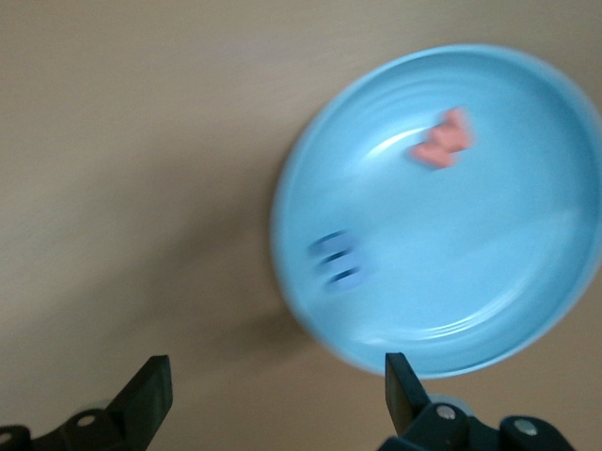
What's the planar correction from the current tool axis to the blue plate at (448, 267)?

right: 10.6 cm; up: 2.5 cm

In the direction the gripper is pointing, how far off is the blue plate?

7.5 cm

